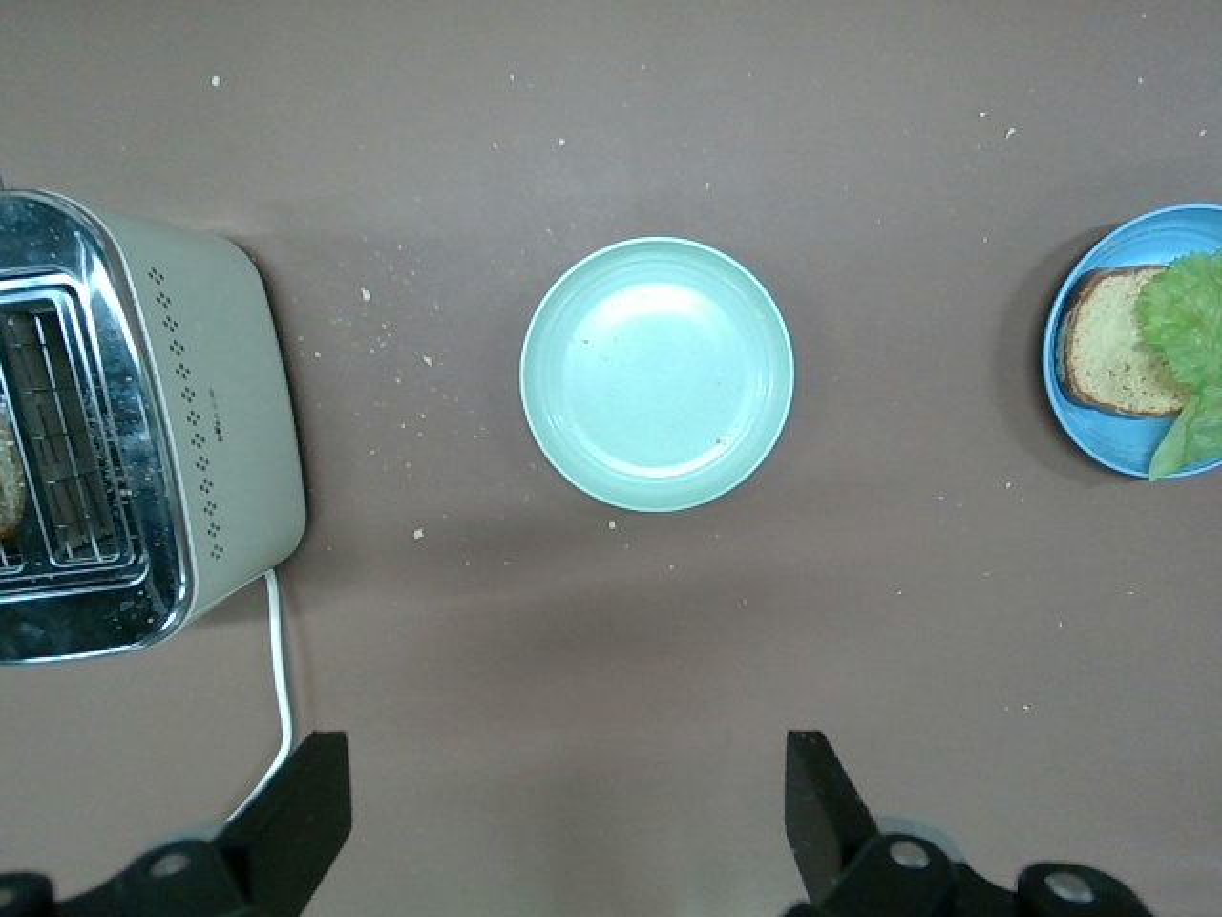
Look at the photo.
Can you tell me if the blue plate @ (655, 352) is too wide for a gripper that opens to 100 mm? Format: JSON -> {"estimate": true}
how far and which way, in camera directions (left/right, up/down, forward/back), is the slice @ (1110, 371) from the toaster @ (149, 463)? Answer in mm. Use signs: + is left and down and forward. Format: JSON -> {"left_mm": -608, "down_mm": -68, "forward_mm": 155}
In the wrist camera image, does the blue plate @ (655, 352) need to be moved right or left to be at the toaster? Format: JSON -> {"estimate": "left"}
